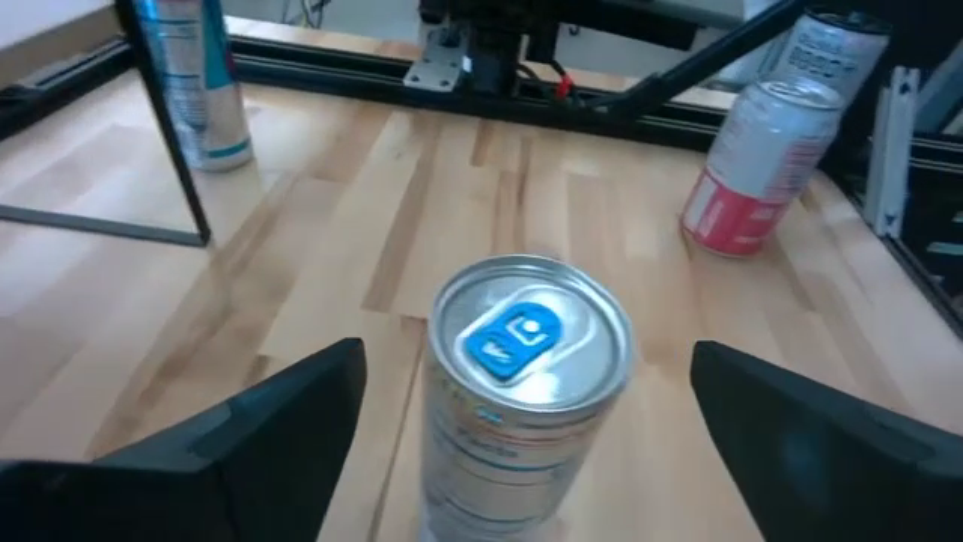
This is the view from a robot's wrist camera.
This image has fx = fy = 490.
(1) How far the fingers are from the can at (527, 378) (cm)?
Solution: Approx. 0.5 centimeters
